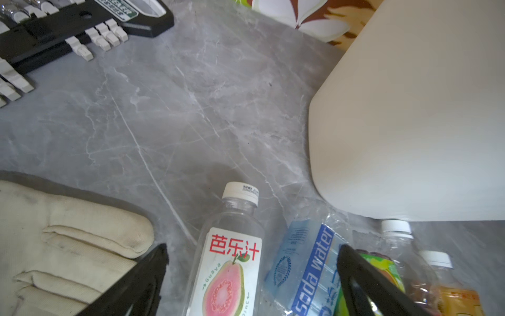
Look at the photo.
### Closer to the jaws, the guava bottle at (227, 262) or is it the soda bottle at (309, 267)? Reply in plain English.
The guava bottle sits closer.

